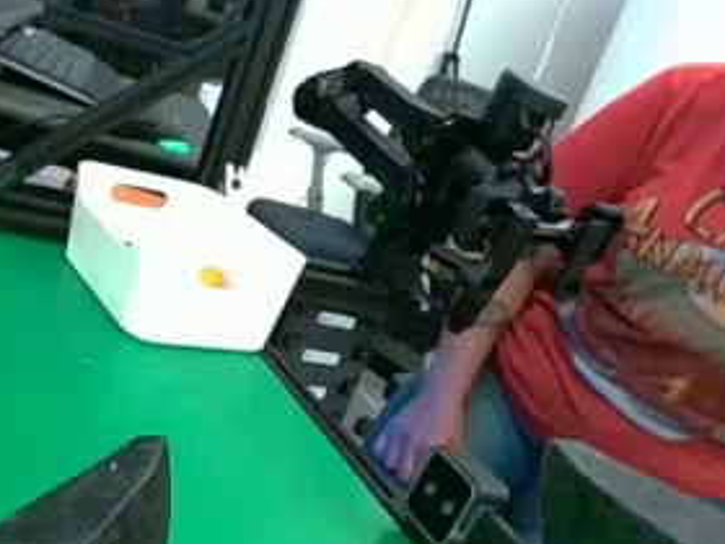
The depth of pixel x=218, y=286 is 649 mm.
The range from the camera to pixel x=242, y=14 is 789 mm.
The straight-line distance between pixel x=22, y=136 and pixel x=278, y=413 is 618 mm.
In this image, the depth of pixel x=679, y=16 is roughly 3140 mm.
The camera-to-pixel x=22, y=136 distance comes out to 1011 mm.
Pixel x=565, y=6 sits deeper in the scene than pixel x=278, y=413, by 2907 mm.
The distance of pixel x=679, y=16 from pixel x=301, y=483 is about 3044 mm.
